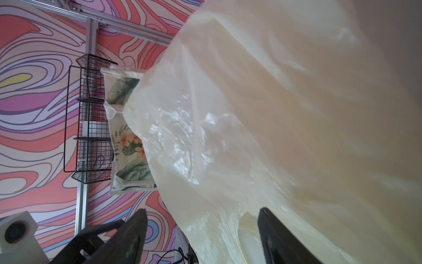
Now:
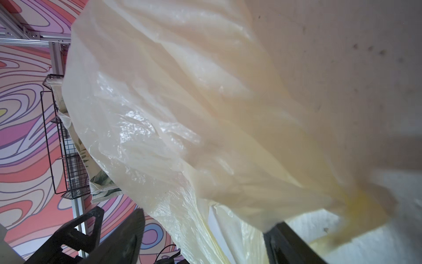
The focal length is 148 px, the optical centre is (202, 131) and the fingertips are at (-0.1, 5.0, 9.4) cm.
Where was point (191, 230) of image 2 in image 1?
[222, 253]
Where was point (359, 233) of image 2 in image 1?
out of view
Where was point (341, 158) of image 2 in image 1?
out of view
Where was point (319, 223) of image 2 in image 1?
out of view
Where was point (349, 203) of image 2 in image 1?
out of view
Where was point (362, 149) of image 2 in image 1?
out of view
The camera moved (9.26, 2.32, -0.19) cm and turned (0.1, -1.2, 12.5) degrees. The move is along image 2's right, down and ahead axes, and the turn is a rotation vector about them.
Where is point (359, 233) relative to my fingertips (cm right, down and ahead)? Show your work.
Same point in image 1: out of view, so can't triangulate
Depth ≈ 8.5 cm
Right of the camera ≈ 9.1 cm
Down from the camera ≈ 5.5 cm
From the fingertips = (right, down, depth) − fingertips = (9.1, 5.5, 8.5) − (-0.1, 5.0, 9.4) = (9.2, 0.5, -0.9) cm
Between the fingers? no
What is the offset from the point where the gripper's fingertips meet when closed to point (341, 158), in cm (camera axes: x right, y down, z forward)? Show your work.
Same point in image 1: out of view, so can't triangulate
Depth ≈ 8.8 cm
Right of the camera = (x − centre x) × depth ÷ focal length = (341 − 202) × 8.8 ÷ 148 = 8.3 cm
Down from the camera = (y − centre y) × depth ÷ focal length = (158 − 131) × 8.8 ÷ 148 = 1.6 cm
From the fingertips = (right, down, depth) − fingertips = (8.3, 1.6, 8.8) − (-0.1, 5.0, 9.4) = (8.4, -3.4, -0.6) cm
Between the fingers? no
